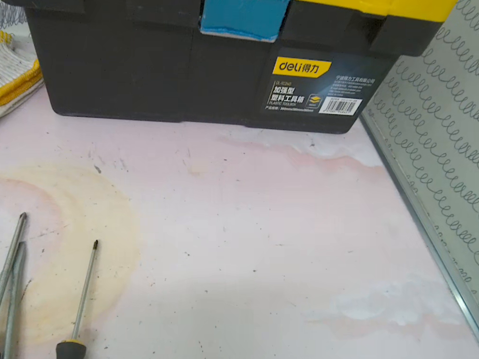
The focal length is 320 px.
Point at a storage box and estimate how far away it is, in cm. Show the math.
Location: (130, 58)
Opposite edges: (32, 38), (430, 38)
Apparent size = 430 − 32 = 398 px
Real size ≈ 33.3 cm
Depth = focal length × real size ÷ apparent size = 320 × 33.3 ÷ 398 = 26.8 cm
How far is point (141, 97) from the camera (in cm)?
30.9
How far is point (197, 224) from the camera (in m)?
0.275
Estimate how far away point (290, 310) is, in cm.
24.4
